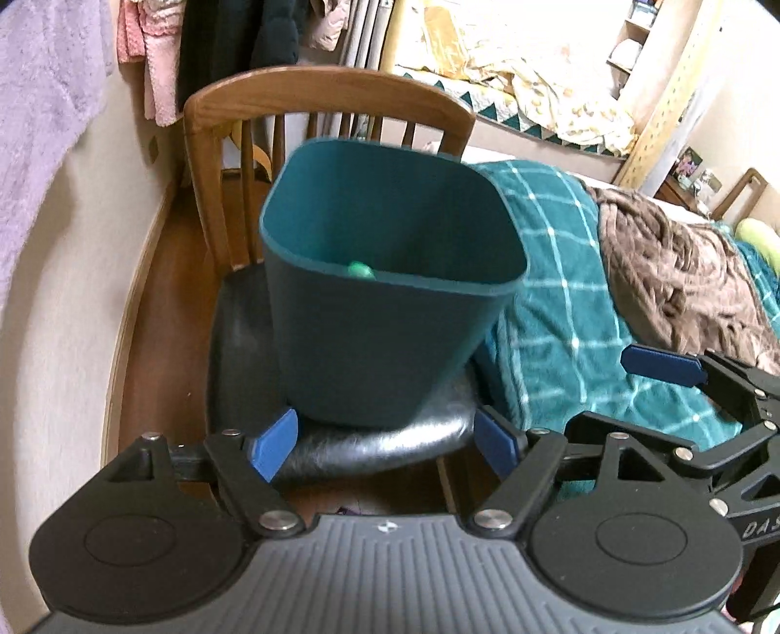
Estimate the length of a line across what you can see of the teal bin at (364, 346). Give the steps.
Actual size ≈ 18.3 cm
Edges: (266, 270), (504, 305)
Size in the image = √((504 − 266)² + (305 − 270)²) = 241 px
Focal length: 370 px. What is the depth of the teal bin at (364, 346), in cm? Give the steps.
Depth = focal length × actual size ÷ size in the image = 370 × 18.3 ÷ 241 = 28.1 cm
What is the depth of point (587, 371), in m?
0.492
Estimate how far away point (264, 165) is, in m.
1.348
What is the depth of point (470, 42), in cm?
127.5
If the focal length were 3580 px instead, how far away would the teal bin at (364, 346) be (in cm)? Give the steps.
Depth = focal length × actual size ÷ size in the image = 3580 × 18.3 ÷ 241 = 271.8 cm
